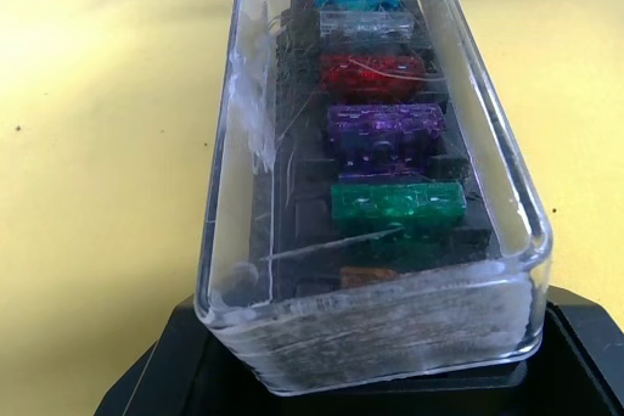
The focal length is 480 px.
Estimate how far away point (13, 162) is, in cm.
14.5
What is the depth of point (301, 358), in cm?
6.2
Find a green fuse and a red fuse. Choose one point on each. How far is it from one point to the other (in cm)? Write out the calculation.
Green fuse: pixel (420, 208), depth ≈ 6.6 cm
Red fuse: pixel (358, 78), depth ≈ 9.5 cm
Gap in the image plane ≈ 2.9 cm
Depth gap = 9.5 − 6.6 = 2.9 cm
Distance = √(gap in the image plane² + depth gap²) = √(2.9² + 2.9²) = 4.1 cm
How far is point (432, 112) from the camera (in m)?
0.085
